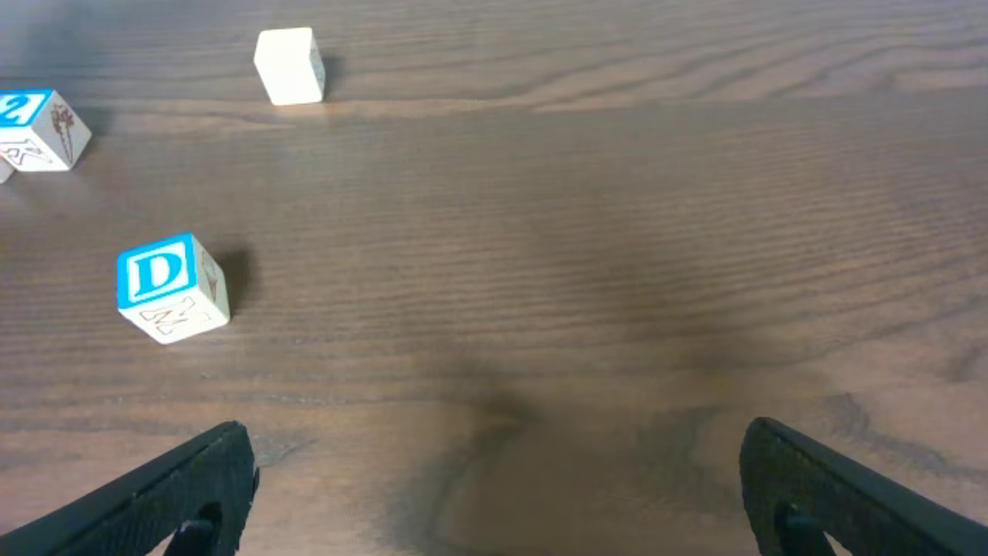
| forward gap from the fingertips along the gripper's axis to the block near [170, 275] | 10.5 cm |
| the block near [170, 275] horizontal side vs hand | left |
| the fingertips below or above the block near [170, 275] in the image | below |
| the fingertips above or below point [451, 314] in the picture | below |
